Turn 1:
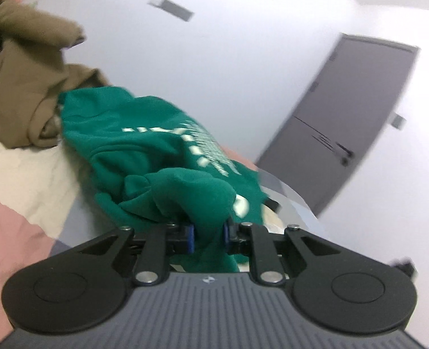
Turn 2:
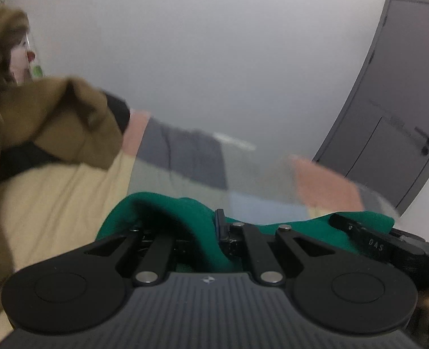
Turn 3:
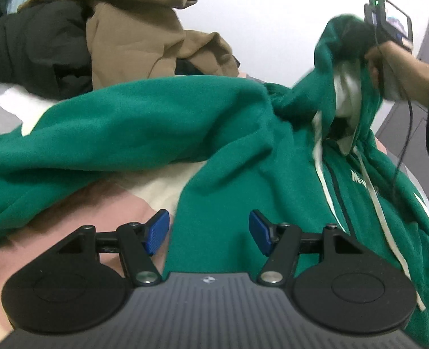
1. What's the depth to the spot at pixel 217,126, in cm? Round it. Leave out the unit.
25
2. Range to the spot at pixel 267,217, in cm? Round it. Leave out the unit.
22
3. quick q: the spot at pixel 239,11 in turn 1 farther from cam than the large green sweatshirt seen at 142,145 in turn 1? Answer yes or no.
yes
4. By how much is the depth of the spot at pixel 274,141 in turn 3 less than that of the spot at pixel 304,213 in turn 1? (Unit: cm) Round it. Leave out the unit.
40
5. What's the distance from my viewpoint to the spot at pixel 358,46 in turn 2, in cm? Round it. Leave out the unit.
109
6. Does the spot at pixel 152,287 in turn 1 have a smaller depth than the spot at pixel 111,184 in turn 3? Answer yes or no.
yes
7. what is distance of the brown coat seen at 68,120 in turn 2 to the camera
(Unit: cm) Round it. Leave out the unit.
24
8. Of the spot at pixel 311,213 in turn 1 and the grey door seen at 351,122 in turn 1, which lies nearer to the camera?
spot at pixel 311,213 in turn 1
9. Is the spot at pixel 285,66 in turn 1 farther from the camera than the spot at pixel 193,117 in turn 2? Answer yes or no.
yes
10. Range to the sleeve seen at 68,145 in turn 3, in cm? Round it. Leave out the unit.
13
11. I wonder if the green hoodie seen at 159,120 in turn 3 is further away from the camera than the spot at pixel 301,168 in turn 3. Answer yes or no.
no
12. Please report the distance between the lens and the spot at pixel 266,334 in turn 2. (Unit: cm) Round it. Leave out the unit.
4
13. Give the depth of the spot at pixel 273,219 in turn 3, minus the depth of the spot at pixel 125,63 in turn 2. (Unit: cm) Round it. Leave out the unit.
-86
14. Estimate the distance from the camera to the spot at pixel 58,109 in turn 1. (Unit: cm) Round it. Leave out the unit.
31
